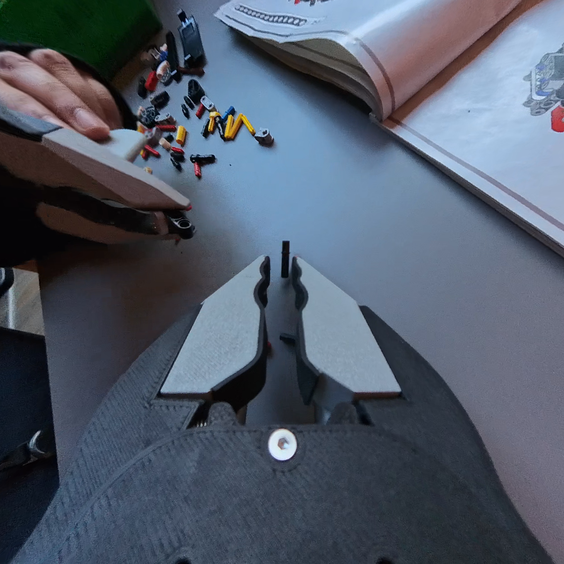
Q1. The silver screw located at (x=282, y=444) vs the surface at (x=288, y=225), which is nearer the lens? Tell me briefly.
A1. Should be the silver screw located at (x=282, y=444).

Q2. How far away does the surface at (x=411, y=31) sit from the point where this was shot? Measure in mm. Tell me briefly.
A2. I'd say 128 mm.

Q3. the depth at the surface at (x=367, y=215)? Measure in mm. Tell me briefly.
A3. The camera is 147 mm from the surface at (x=367, y=215).

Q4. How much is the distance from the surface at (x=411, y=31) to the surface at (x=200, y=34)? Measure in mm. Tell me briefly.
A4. Straight line: 271 mm.

